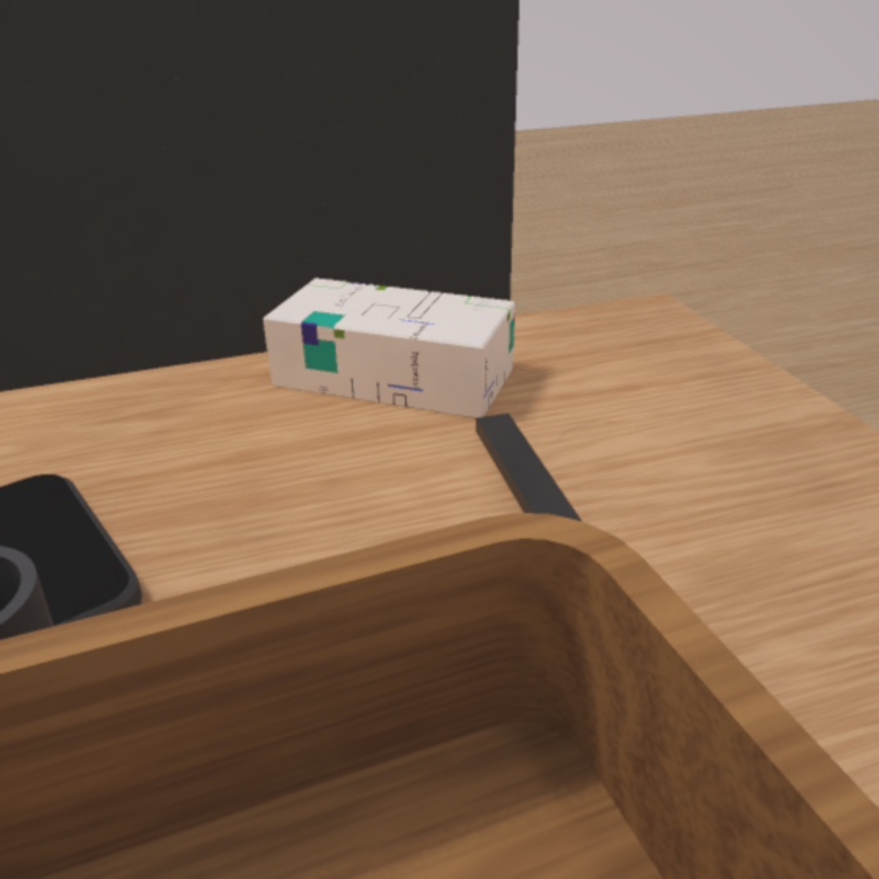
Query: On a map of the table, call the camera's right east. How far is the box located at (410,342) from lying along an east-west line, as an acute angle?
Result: around 19 deg
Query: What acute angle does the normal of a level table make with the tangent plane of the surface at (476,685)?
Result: around 0 deg
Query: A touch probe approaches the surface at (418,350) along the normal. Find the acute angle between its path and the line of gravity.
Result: around 90 deg
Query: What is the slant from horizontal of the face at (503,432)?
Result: around 0 deg
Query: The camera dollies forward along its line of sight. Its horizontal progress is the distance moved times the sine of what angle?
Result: around 59 deg
